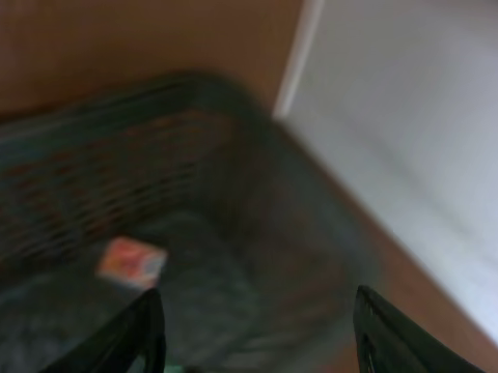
### Compute the lateral displacement of the basket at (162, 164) from the center of the fingertips. Report lengths in cm. Format: JSON Positive means right.
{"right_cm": -13.7}

### Tell me the distance from the viewpoint to the basket. Report lengths in cm. Format: JSON
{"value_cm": 46.5}

